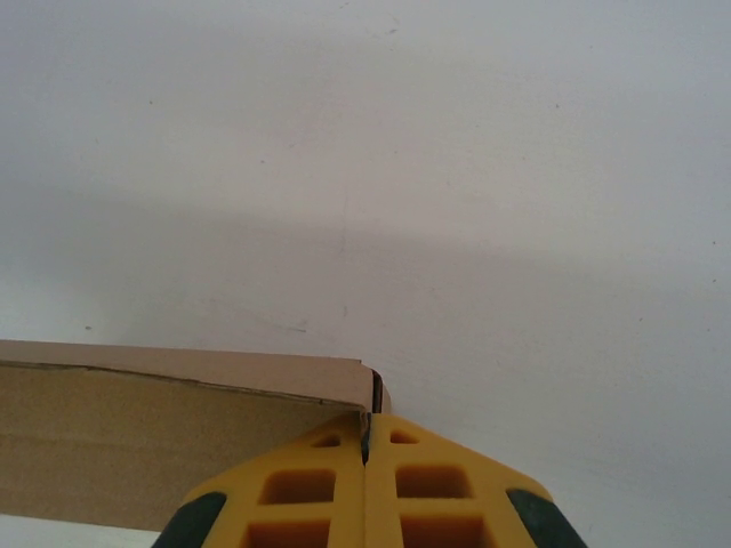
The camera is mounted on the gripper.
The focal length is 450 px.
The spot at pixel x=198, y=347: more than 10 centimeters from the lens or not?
yep
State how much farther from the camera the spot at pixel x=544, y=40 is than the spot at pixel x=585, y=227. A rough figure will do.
4 centimeters
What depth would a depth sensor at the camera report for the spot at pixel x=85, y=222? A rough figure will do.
25 centimeters
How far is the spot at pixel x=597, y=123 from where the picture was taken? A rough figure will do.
24 centimeters
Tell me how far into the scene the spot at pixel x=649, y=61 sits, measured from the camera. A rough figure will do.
26 centimeters
